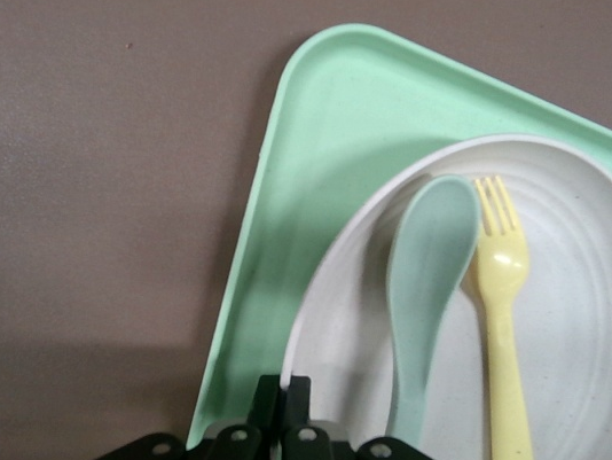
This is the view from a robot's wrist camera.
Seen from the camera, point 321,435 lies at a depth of 116 millimetres.
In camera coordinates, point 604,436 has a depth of 192 millimetres.
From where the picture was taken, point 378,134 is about 187 millimetres away.
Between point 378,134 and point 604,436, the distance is 168 millimetres.
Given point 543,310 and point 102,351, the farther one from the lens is point 543,310.
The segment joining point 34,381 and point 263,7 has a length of 164 millimetres.
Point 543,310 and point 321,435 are 128 millimetres apart.
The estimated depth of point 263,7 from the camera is 175 millimetres.
